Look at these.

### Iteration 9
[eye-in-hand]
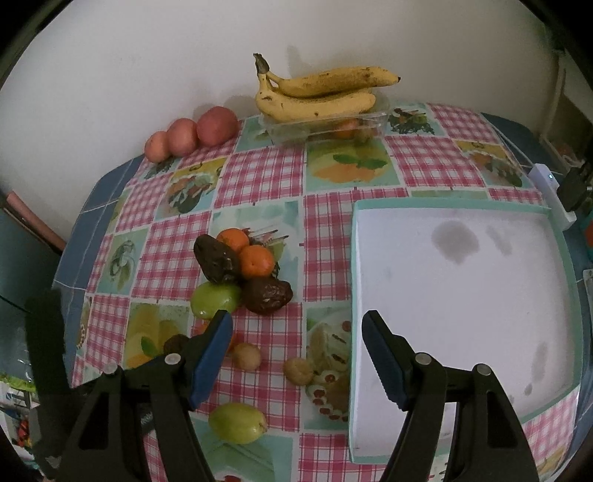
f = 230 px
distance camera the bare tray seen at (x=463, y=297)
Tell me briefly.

Close to 169 millimeters.

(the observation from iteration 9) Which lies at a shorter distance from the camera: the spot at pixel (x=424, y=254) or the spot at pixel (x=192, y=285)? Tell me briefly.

The spot at pixel (x=424, y=254) is closest.


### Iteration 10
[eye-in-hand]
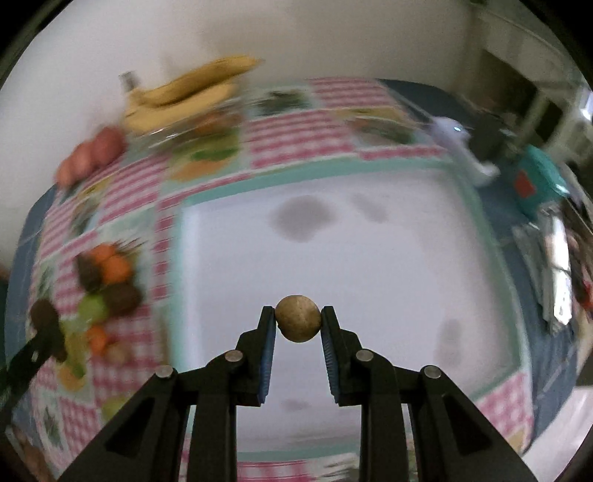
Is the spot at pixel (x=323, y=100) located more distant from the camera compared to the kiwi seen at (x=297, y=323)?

Yes.

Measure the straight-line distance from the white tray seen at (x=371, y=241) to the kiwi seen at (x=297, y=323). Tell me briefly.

Somewhere around 123 millimeters.

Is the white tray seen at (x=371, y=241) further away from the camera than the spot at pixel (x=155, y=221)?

No.


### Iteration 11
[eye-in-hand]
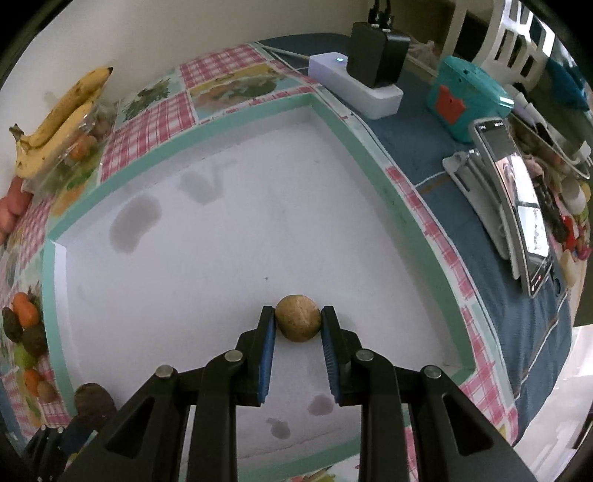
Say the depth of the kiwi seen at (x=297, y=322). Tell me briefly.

It's about 107 millimeters away.

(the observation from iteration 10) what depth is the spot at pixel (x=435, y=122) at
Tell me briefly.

It's roughly 243 millimeters from the lens.

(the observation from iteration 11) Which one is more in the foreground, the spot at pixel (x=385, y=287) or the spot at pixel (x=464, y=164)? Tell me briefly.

The closer one is the spot at pixel (x=385, y=287).

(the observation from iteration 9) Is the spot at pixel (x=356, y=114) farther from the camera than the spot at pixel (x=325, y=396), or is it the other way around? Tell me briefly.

Looks like the spot at pixel (x=356, y=114).

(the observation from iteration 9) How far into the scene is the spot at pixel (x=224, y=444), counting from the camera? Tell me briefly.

About 154 millimeters.

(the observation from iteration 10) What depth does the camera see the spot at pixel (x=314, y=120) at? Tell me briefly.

Somewhere near 277 millimeters.

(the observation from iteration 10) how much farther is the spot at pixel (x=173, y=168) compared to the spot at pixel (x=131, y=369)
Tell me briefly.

The gap is 93 millimeters.

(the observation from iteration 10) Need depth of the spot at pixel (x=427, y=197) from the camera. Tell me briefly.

I'd estimate 210 millimeters.

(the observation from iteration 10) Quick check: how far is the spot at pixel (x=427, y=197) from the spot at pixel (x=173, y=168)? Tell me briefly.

Just about 312 millimeters.

